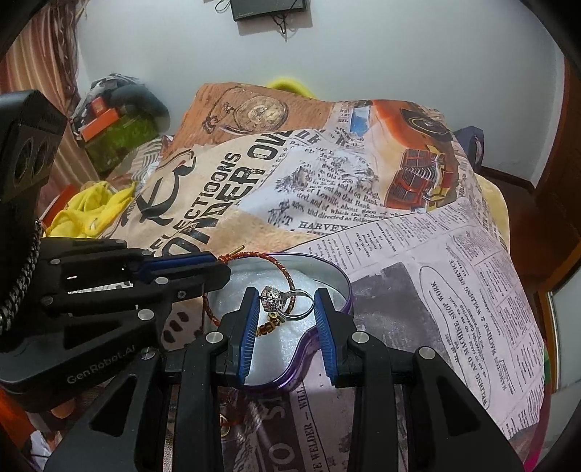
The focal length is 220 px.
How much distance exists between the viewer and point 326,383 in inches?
4.62

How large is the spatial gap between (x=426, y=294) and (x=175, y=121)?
1.800 meters

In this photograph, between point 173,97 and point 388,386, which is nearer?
point 388,386

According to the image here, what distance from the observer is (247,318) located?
9.4 cm

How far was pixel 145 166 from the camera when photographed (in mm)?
815

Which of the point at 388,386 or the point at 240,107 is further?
the point at 240,107

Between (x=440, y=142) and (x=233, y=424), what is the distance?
584mm

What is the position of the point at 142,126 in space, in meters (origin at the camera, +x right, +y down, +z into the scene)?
(-1.029, -0.834, 1.255)

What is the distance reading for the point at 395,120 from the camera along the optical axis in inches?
17.41

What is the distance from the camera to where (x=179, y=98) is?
1.227 m

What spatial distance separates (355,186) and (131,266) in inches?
8.95

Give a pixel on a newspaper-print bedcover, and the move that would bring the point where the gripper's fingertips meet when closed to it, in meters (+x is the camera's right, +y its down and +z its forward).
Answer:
(454,283), offset (0.143, 0.000, 0.016)

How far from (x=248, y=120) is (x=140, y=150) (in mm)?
790

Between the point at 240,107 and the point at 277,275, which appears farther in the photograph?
the point at 240,107

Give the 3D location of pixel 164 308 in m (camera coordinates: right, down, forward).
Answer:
(-0.056, 0.032, 0.092)

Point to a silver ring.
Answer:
[287,301]

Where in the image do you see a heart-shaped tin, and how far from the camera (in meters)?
(327, 271), 0.149 meters

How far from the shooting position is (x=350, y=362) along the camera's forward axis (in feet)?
0.226

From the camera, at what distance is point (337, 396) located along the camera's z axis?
0.359 ft

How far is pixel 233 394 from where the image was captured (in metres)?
0.120
